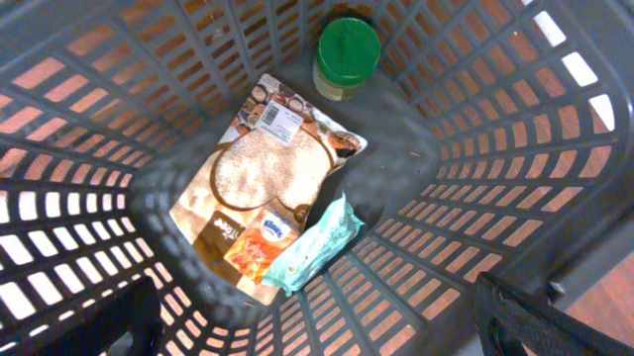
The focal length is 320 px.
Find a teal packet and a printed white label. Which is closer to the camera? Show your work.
Teal packet: pixel (324, 238), depth ≈ 34.4 cm
Printed white label: pixel (280, 122), depth ≈ 39.3 cm
Compare the depths: 34.4 < 39.3
Closer: teal packet
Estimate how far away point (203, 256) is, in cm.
37.5
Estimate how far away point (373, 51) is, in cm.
33.6
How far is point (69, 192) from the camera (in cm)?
28.9
